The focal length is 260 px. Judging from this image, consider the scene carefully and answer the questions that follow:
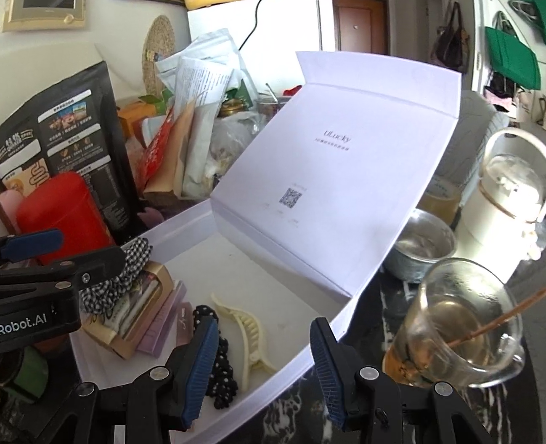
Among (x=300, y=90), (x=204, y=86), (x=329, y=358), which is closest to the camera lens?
(x=329, y=358)

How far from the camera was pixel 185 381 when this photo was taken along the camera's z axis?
0.210 ft

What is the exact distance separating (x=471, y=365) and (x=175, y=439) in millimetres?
223

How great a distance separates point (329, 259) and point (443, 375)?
0.134 metres

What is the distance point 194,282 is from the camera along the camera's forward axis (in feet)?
0.947

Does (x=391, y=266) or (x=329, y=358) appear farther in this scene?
(x=391, y=266)

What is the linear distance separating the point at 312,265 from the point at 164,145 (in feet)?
0.862

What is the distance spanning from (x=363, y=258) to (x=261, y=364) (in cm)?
12.3

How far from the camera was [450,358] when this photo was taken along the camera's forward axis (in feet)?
0.339

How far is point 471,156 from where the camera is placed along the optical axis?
0.388 meters

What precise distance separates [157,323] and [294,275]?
0.147 metres

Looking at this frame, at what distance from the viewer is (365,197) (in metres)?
0.226

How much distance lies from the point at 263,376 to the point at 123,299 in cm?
14.6

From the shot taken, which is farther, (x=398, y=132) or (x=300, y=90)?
(x=300, y=90)

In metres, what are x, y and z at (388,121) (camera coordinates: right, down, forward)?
(0.126, -0.113, 0.251)

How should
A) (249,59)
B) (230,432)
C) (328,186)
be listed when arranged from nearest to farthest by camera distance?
(230,432) < (328,186) < (249,59)

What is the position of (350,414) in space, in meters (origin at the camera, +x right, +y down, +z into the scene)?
(0.023, 0.054, 0.056)

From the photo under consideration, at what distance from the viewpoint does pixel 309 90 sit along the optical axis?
33.7 cm

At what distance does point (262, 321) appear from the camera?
0.801 feet

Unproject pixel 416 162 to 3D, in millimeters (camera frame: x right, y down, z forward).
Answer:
(136, -60, 217)

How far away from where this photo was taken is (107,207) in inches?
12.61

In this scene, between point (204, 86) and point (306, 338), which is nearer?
point (306, 338)

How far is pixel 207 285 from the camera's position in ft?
0.930
